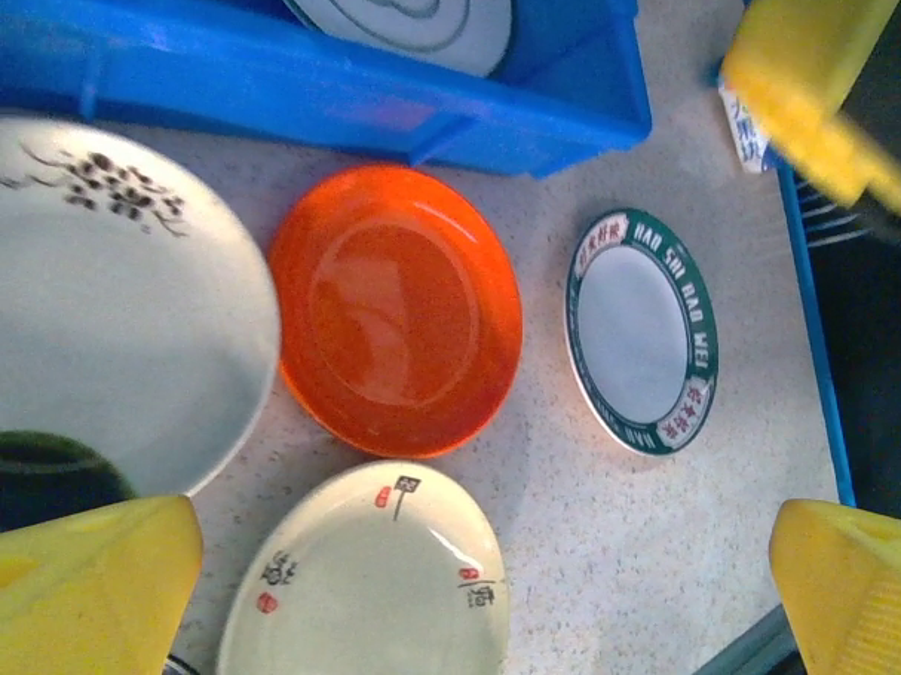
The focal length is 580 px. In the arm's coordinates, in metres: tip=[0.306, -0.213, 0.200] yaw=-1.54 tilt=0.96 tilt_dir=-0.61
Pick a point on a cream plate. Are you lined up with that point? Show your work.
Cream plate: at (371, 588)
Going straight down, the gripper lands at: (201, 488)
Gap right in the picture ≈ 0.087 m
Gap up in the picture ≈ -0.049 m
Picture right, in the arm's axes = (cos(yaw), sin(yaw)) = (cos(-1.54), sin(-1.54)) = (0.031, -1.000)
Picture up, in the arm's axes = (-sin(yaw), cos(yaw)) = (1.000, 0.031)
Move = gap right · picture right + gap up · picture up = 0.087 · (0.031, -1.000) + (-0.049) · (1.000, 0.031) = (-0.046, -0.089) m
Target = tip + move = (0.306, -0.213) + (-0.046, -0.089) = (0.260, -0.302) m
Length of the move = √((-0.046)² + (-0.089)²) = 0.100 m
Lined up (within 0.02 m)? 0.100 ≥ 0.02, so no
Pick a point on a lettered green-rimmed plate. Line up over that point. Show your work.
Lettered green-rimmed plate: at (641, 331)
Going straight down, the gripper lands at: (201, 488)
Gap right in the picture ≈ 0.302 m
Gap up in the picture ≈ 0.107 m
Picture right, in the arm's axes = (cos(yaw), sin(yaw)) = (cos(-1.54), sin(-1.54)) = (0.031, -1.000)
Picture up, in the arm's axes = (-sin(yaw), cos(yaw)) = (1.000, 0.031)
Move = gap right · picture right + gap up · picture up = 0.302 · (0.031, -1.000) + 0.107 · (1.000, 0.031) = (0.116, -0.299) m
Target = tip + move = (0.306, -0.213) + (0.116, -0.299) = (0.422, -0.512) m
Length of the move = √(0.116² + (-0.299)²) = 0.321 m
Already lined up (within 0.02 m)? 0.321 ≥ 0.02, so no
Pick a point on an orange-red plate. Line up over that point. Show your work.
Orange-red plate: at (395, 312)
Going straight down, the gripper lands at: (201, 488)
Gap right in the picture ≈ 0.091 m
Gap up in the picture ≈ 0.087 m
Picture right, in the arm's axes = (cos(yaw), sin(yaw)) = (cos(-1.54), sin(-1.54)) = (0.031, -1.000)
Picture up, in the arm's axes = (-sin(yaw), cos(yaw)) = (1.000, 0.031)
Move = gap right · picture right + gap up · picture up = 0.091 · (0.031, -1.000) + 0.087 · (1.000, 0.031) = (0.090, -0.088) m
Target = tip + move = (0.306, -0.213) + (0.090, -0.088) = (0.396, -0.301) m
Length of the move = √(0.090² + (-0.088)²) = 0.126 m
Already lined up (within 0.02 m)? 0.126 ≥ 0.02, so no
